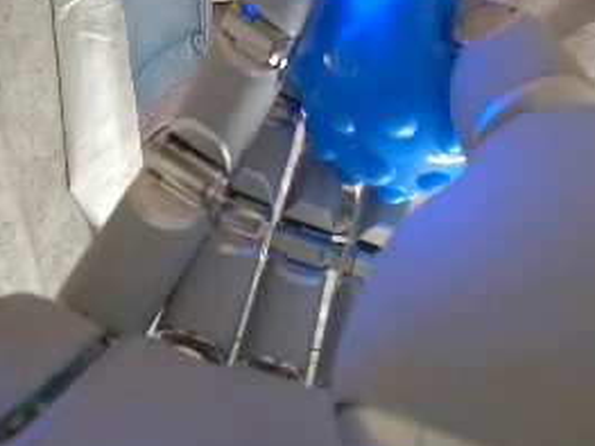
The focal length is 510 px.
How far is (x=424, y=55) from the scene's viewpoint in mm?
119

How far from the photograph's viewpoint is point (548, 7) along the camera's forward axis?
2.128ft

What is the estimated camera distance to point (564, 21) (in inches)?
25.34

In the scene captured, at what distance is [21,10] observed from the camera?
63.3cm

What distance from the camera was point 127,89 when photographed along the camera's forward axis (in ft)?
2.352

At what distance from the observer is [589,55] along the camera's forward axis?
64.0 cm

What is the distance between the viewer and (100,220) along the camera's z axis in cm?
81.2
